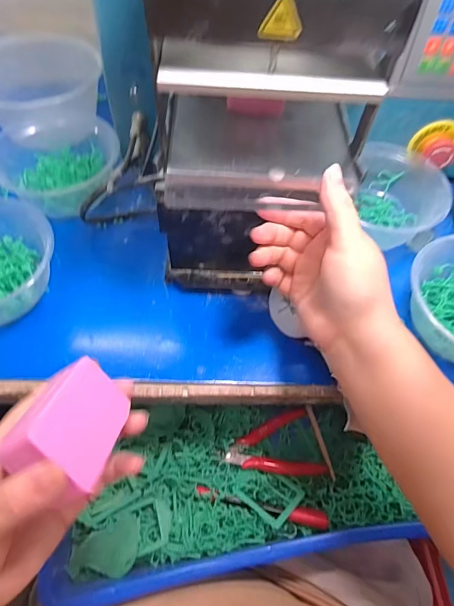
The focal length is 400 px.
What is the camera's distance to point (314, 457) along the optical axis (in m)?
0.449

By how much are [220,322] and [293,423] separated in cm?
17.2

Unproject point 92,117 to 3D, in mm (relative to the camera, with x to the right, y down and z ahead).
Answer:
(-164, -227, 485)

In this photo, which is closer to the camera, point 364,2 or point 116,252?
point 364,2

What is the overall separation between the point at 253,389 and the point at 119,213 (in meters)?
0.254

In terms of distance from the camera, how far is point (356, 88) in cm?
23.9

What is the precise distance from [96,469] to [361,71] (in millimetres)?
283

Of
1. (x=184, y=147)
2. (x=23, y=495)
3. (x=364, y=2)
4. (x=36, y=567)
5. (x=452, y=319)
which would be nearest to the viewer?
(x=23, y=495)

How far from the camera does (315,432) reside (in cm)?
45.9

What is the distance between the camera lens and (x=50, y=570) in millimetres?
363

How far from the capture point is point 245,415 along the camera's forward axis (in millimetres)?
478

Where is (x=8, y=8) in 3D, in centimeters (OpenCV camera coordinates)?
(-37.1, -49.8, 67.2)

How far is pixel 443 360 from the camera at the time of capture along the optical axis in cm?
37.2

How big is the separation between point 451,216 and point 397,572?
41.2 cm

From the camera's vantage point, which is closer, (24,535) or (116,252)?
(24,535)

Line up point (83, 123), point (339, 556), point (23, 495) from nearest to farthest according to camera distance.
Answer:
point (23, 495) → point (339, 556) → point (83, 123)

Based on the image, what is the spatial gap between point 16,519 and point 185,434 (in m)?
0.265

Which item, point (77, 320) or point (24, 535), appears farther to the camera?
point (77, 320)

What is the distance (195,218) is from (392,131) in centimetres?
26.3

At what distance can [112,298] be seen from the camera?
40.3 centimetres

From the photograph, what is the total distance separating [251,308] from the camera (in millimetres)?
400

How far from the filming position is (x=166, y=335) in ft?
1.263

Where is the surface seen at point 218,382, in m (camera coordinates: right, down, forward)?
(-0.007, 0.072, 0.358)
